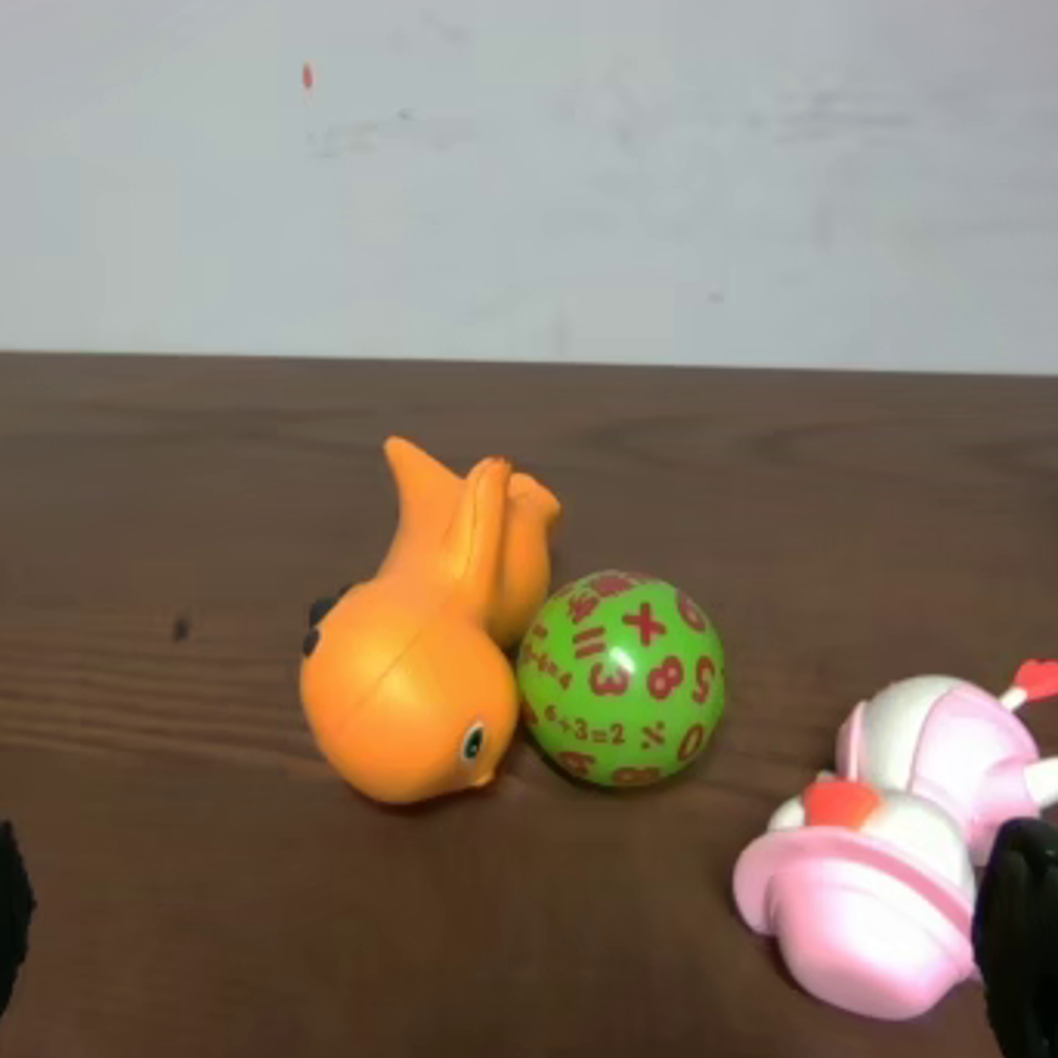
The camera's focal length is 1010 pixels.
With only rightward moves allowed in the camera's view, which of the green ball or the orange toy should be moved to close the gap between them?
the orange toy

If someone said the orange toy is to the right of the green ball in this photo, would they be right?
no

